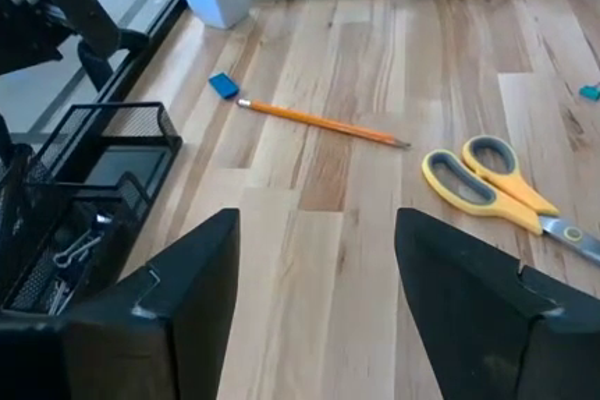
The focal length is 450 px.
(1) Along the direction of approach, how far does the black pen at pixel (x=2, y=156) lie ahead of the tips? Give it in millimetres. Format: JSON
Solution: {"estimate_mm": 212}
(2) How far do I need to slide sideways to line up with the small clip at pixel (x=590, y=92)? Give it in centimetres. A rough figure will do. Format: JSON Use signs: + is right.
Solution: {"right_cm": 26}
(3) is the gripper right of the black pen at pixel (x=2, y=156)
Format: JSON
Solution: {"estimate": true}
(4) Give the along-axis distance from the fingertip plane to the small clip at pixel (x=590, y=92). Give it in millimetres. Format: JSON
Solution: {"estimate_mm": 289}
